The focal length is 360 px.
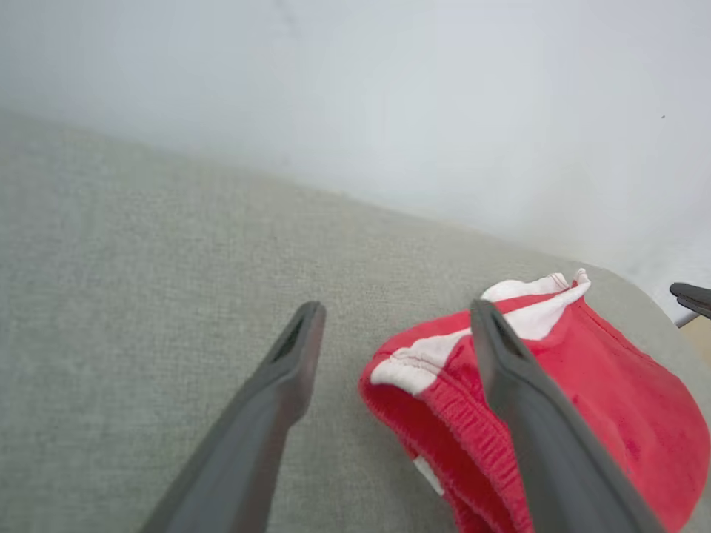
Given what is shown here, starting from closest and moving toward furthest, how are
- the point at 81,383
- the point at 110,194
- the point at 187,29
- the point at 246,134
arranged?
the point at 81,383 < the point at 110,194 < the point at 187,29 < the point at 246,134

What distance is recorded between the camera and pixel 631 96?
1.507 feet

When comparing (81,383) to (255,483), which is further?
(81,383)

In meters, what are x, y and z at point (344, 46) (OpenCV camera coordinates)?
(-0.012, -0.223, 0.365)

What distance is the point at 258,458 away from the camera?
6.4 centimetres

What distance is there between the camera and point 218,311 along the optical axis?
20.6 cm

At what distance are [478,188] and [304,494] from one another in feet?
1.53

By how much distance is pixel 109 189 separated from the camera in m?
0.26

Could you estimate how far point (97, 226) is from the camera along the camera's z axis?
22.3 cm

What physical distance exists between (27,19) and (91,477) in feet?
1.25

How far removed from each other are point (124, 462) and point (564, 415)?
0.494ft

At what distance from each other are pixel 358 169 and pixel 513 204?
0.854 feet

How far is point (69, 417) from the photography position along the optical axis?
0.14m

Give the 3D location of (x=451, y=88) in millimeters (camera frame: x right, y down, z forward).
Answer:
(110, -207, 413)

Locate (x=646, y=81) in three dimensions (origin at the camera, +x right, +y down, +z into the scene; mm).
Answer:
(392, -250, 448)

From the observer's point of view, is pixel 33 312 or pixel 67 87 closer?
pixel 33 312

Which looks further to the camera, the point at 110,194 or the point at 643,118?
the point at 643,118

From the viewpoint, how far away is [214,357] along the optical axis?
18.5 centimetres

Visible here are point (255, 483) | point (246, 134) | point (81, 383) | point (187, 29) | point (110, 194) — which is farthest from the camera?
point (246, 134)

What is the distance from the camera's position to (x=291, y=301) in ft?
0.77

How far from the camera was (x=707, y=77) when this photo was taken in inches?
18.07

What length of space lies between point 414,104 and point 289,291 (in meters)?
0.29

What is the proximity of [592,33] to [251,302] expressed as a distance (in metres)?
0.48
